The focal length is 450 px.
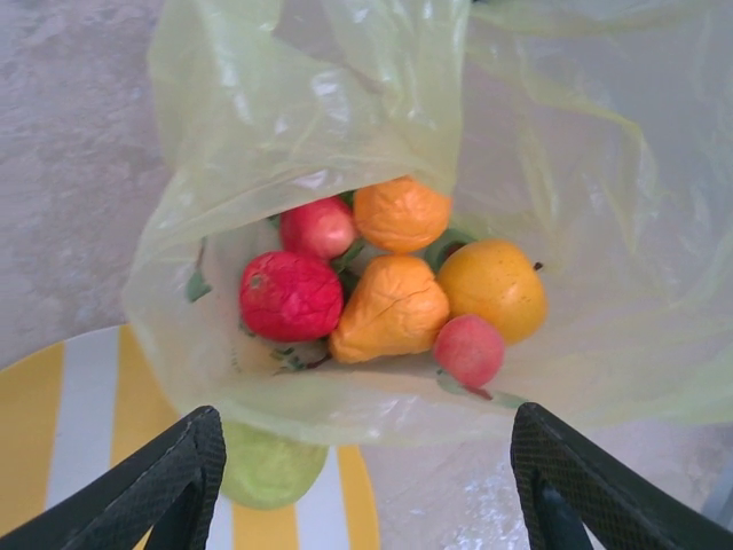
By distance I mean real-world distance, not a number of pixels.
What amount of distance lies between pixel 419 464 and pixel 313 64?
24.6cm

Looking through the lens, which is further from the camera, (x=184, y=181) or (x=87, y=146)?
(x=87, y=146)

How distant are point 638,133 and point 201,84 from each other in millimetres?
222

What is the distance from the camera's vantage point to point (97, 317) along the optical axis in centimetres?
28.9

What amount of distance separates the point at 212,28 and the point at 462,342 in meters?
0.206

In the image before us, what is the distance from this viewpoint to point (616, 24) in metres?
0.214

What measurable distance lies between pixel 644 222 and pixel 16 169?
428mm

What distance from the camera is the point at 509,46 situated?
24.4 cm

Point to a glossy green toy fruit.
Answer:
(269, 470)

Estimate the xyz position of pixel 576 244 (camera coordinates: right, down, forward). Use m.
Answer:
(0.144, -0.018, 0.297)

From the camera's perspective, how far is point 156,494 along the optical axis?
0.069 metres

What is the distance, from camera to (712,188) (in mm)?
233

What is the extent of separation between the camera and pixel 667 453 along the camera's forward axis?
0.344 meters

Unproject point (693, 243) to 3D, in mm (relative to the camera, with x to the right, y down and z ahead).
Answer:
(185, -16, 246)

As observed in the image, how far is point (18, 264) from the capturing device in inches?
11.53

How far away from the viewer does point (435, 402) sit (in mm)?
188

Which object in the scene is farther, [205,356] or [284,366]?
[284,366]
